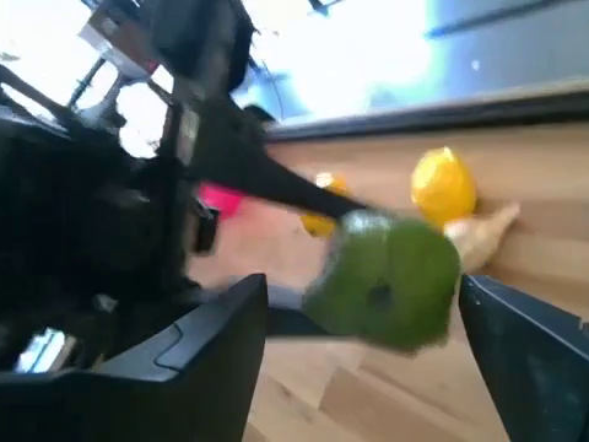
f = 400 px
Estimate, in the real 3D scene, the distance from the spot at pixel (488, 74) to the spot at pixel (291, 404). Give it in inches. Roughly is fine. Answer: 66 in
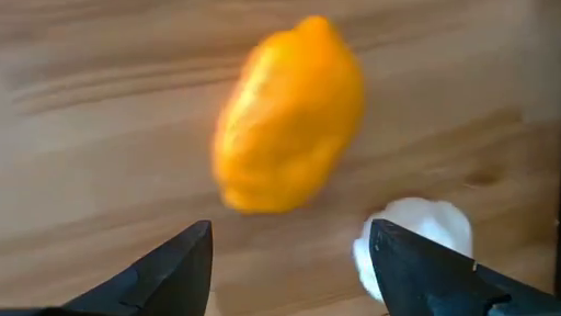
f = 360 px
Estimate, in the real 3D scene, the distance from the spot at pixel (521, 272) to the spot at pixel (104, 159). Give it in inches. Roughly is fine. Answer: 9 in
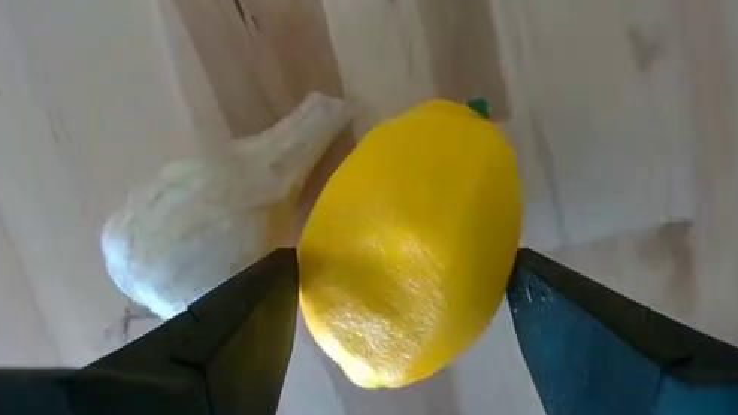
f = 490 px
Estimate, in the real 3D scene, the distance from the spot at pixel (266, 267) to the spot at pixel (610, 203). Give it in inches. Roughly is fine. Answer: 4 in
